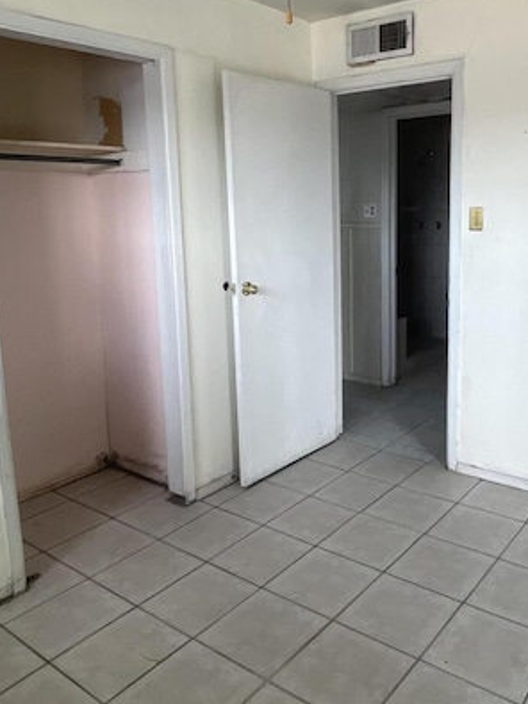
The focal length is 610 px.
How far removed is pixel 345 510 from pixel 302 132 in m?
1.83

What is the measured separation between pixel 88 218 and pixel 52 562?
1.64m

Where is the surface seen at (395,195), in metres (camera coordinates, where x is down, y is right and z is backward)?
(-1.15, 0.97, -4.25)

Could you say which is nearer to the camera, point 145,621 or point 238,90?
point 145,621

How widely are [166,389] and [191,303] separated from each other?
1.35ft

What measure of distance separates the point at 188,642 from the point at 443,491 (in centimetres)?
138

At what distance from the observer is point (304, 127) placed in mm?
2982

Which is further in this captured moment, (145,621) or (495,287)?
(495,287)

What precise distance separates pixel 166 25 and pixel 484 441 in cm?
237

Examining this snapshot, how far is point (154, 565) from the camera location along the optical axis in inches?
98.3

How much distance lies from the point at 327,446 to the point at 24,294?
174cm

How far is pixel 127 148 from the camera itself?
2955 millimetres

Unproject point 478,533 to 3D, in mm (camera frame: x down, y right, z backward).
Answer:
(747, 907, -2491)

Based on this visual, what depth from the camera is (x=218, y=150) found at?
2802 mm

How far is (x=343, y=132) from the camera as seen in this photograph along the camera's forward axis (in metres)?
4.39

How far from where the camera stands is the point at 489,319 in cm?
276

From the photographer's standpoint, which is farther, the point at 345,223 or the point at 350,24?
the point at 345,223

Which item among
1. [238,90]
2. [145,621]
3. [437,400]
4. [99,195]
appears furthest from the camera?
[437,400]

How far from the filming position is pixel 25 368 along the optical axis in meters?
3.15

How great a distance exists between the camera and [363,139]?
14.0 ft

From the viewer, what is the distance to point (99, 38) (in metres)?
2.34

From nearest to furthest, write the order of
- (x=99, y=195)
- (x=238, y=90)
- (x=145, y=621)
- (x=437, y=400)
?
1. (x=145, y=621)
2. (x=238, y=90)
3. (x=99, y=195)
4. (x=437, y=400)

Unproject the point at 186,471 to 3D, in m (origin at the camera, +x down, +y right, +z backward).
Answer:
(0.53, -0.33, -2.93)
